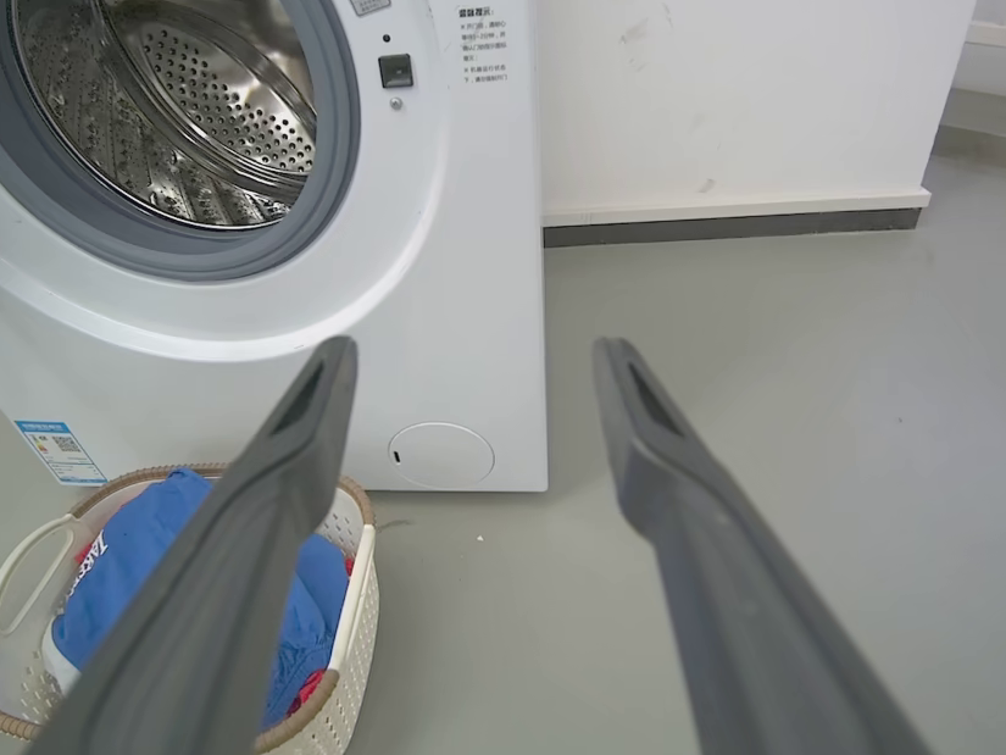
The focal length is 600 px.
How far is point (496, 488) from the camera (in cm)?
67.4
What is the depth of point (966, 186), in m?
1.176
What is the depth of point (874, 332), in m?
0.871
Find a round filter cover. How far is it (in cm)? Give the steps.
Position in the image: (442, 455)
Edges: (390, 456), (494, 456)
Span in the image = 494 − 390 = 104 px
Physical span ≈ 11.2 cm
Distance from the camera = focal length × physical span ÷ span in the image = 600 × 11.2 ÷ 104 = 64.6 cm
